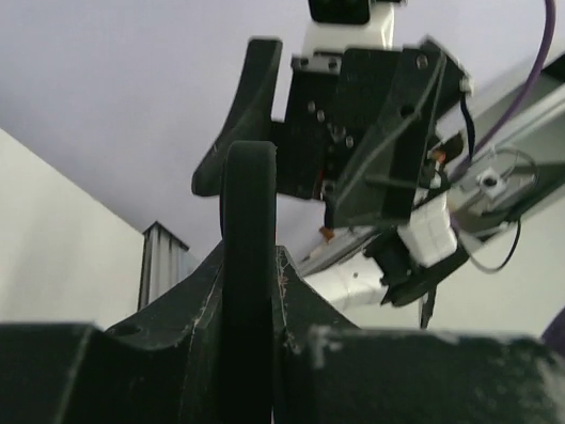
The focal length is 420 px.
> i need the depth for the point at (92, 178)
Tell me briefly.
Roughly 71.9 cm from the viewpoint.
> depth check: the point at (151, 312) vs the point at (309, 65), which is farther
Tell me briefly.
Farther: the point at (309, 65)
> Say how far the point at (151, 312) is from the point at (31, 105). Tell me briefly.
It's about 67.8 cm.
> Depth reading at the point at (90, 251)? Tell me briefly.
59.5 cm or so.
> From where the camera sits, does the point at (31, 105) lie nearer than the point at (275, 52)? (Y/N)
N.
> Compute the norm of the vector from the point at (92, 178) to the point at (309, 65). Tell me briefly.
They're about 56.4 cm apart.
